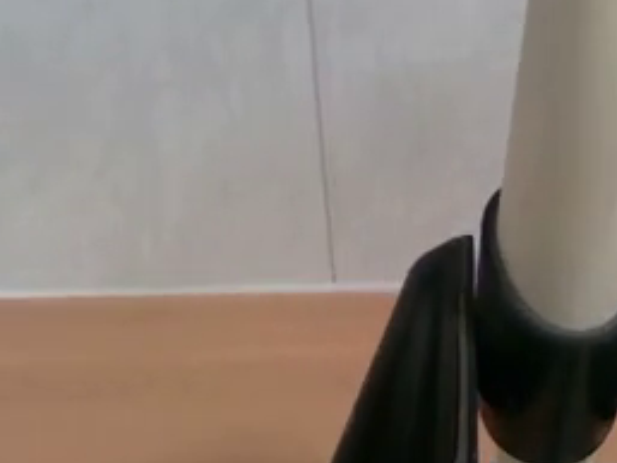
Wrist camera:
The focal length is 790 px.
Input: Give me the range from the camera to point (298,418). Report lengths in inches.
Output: I'd say 22.8 in.
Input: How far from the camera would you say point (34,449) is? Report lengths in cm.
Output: Approximately 57.0 cm.
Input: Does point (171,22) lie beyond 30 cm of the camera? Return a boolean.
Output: true
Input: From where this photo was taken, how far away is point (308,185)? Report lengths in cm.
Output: Depth: 71.1 cm.
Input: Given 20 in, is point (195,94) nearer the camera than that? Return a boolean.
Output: false
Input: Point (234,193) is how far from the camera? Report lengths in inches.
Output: It's 28.4 in away.
